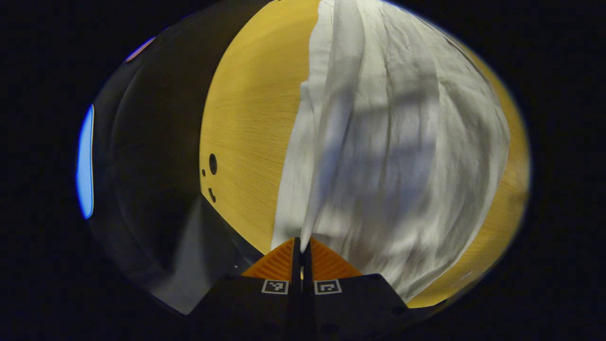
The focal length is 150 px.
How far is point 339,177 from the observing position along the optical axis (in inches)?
4.70

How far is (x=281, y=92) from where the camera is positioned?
179mm

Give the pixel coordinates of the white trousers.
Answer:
(402,156)

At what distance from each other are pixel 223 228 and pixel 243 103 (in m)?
0.489

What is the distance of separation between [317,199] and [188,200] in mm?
455

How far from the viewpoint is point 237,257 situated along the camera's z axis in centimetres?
47.8

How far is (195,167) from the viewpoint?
387 millimetres

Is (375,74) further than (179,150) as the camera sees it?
No

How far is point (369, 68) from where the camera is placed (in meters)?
0.087

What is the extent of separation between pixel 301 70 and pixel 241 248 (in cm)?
65.6

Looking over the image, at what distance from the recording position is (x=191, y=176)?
0.380 metres

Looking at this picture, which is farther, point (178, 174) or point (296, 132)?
point (178, 174)

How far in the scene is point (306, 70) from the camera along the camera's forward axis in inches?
6.02

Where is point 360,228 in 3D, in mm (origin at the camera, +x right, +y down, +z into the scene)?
(50, 53, 115)

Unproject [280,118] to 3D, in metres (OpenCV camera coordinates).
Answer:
(-0.030, -0.082, 0.186)

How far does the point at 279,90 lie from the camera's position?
7.18 inches

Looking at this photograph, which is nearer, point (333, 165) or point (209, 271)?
point (333, 165)

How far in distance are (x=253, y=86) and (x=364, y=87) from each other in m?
0.201
